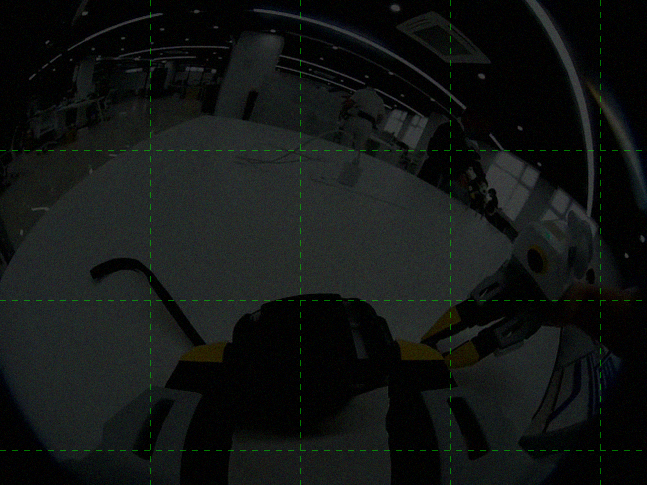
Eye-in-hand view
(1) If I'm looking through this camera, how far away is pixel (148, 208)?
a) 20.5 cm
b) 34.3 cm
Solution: a)
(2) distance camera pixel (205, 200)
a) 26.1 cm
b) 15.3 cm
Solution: a)
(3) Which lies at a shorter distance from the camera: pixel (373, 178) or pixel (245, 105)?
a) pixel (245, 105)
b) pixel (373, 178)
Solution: b)
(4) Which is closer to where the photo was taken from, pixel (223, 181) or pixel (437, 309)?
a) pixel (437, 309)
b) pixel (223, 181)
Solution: a)
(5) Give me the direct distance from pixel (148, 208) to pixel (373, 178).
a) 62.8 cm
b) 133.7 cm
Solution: a)
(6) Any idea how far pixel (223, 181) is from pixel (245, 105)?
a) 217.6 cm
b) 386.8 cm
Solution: b)
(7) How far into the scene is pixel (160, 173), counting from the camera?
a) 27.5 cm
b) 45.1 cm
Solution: a)
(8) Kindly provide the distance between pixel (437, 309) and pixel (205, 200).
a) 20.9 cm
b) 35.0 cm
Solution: b)
